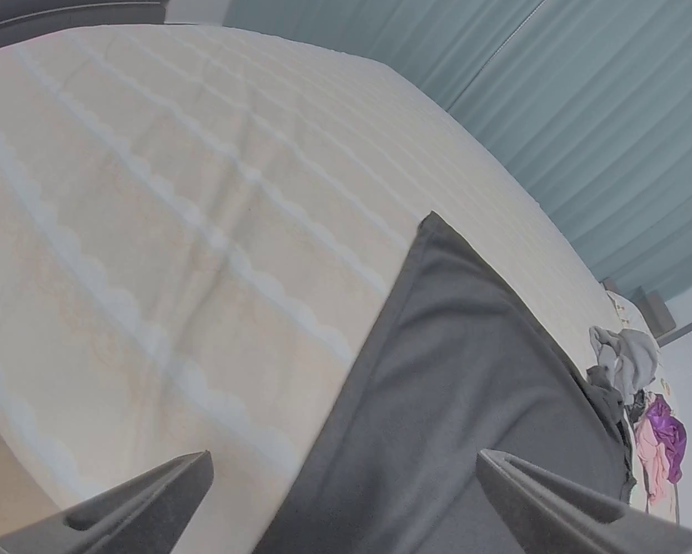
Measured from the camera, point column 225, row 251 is 18.5 cm away.
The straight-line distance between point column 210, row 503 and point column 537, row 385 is 35.0 cm.
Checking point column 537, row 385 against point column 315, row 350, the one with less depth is point column 315, row 350.
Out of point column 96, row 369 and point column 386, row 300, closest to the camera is point column 96, row 369.
